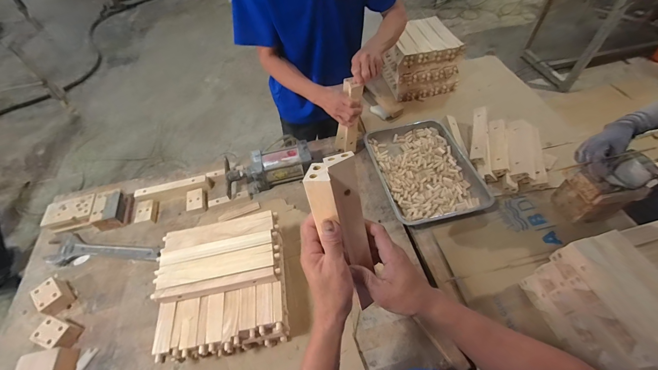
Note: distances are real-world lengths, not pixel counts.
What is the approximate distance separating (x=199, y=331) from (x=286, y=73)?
735 mm

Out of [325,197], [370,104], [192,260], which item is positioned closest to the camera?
[325,197]

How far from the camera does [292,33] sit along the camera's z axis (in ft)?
2.921

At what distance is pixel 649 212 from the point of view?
0.828m

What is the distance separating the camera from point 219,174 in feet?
3.234

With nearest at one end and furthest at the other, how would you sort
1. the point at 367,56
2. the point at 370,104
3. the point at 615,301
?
the point at 615,301 → the point at 367,56 → the point at 370,104

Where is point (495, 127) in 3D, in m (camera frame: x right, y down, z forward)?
(0.583, -0.202, 1.030)

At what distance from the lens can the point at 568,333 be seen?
0.623 meters

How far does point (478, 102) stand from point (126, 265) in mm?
1350

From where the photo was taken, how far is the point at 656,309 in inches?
18.82

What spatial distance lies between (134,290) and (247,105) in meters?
1.887

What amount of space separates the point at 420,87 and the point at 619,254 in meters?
0.843

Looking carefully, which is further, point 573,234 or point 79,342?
point 573,234

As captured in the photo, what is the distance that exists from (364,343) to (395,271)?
1.180 ft

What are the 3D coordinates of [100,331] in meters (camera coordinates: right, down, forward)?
(-0.559, 0.360, 0.723)

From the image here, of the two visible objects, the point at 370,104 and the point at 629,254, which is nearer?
the point at 629,254

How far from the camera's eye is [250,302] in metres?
0.627

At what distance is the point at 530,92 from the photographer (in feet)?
3.683

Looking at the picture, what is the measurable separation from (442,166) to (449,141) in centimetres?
10.3

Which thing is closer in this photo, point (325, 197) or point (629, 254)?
point (325, 197)

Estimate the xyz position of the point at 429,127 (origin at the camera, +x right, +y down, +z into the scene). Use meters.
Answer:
(0.363, -0.208, 1.059)

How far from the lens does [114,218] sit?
86.6 cm

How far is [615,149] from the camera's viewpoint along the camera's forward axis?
65.6 centimetres
